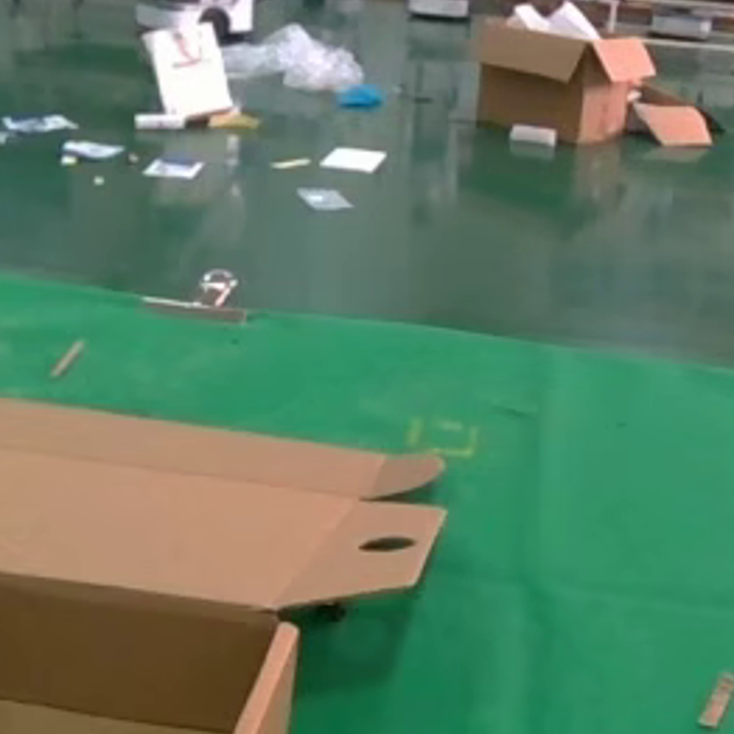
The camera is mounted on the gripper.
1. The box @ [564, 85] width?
343 mm
